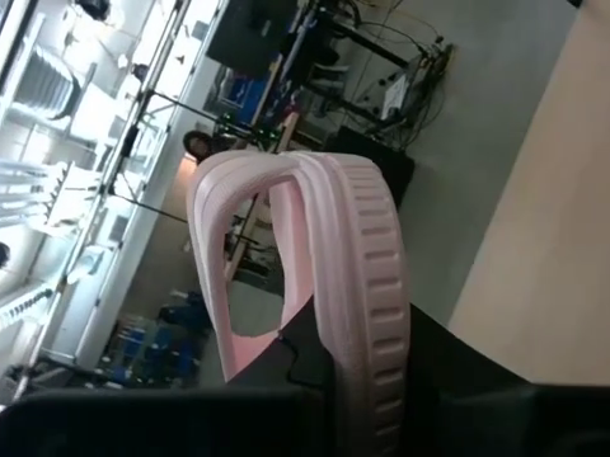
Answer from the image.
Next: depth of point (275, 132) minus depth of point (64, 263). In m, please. -1.52
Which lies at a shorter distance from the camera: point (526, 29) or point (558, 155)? point (558, 155)
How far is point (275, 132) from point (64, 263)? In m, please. 3.06
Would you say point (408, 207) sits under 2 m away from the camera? No
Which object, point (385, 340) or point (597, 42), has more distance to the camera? point (597, 42)
